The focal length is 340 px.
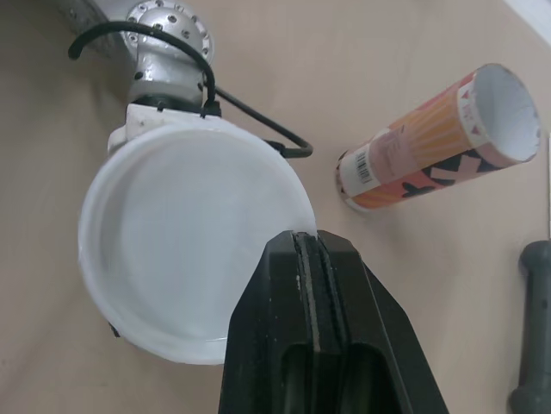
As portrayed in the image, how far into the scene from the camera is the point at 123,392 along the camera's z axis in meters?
0.213

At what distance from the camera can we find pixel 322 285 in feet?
0.219

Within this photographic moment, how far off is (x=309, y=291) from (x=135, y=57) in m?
0.210

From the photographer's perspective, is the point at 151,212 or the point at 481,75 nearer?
the point at 151,212

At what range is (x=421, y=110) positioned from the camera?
234 millimetres

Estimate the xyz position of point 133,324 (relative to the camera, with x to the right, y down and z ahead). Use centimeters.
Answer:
(-4.1, 3.3, 9.5)

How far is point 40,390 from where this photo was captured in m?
0.197

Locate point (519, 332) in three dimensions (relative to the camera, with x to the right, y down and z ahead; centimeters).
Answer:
(27.8, 14.0, 38.1)

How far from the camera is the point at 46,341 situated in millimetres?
203

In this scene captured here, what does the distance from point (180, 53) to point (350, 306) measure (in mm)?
206

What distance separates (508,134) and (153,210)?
21.7 centimetres

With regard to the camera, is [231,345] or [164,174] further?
[164,174]

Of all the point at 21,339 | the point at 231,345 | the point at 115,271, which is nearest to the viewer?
the point at 231,345

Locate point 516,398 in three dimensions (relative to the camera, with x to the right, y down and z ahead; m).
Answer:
(0.248, 0.194, 0.346)

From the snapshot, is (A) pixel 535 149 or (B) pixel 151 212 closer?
(B) pixel 151 212

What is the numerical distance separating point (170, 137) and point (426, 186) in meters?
0.207

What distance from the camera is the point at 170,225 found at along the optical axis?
0.339 feet

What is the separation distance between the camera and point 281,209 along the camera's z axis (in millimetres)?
105

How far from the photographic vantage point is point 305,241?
0.261 feet

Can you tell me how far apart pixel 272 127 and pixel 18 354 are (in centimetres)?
21.5

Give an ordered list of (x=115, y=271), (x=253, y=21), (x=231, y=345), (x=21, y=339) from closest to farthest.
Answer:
1. (x=231, y=345)
2. (x=115, y=271)
3. (x=21, y=339)
4. (x=253, y=21)

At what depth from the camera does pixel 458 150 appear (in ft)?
0.683

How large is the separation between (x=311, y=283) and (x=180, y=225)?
0.053 m
